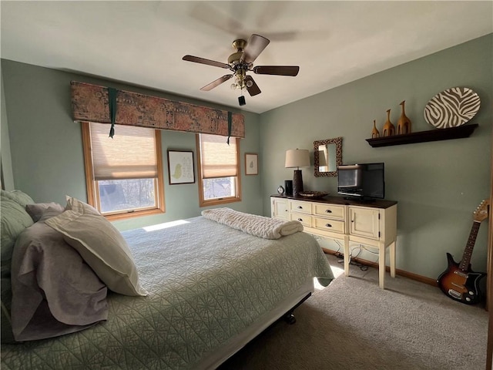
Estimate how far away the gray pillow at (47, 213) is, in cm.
129.9
